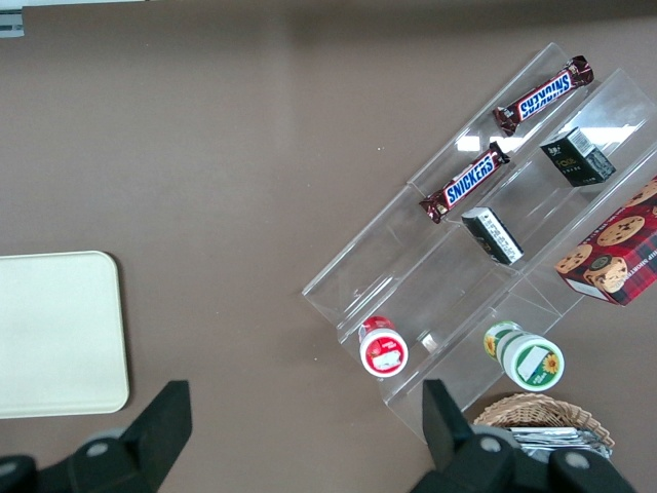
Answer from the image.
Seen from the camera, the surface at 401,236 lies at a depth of 0.621 m.
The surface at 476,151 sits 0.609 m from the camera.
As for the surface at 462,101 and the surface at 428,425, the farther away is the surface at 462,101.
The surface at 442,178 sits 0.611 m from the camera.
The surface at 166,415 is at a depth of 0.122 m.
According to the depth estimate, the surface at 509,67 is 0.610 m from the camera.
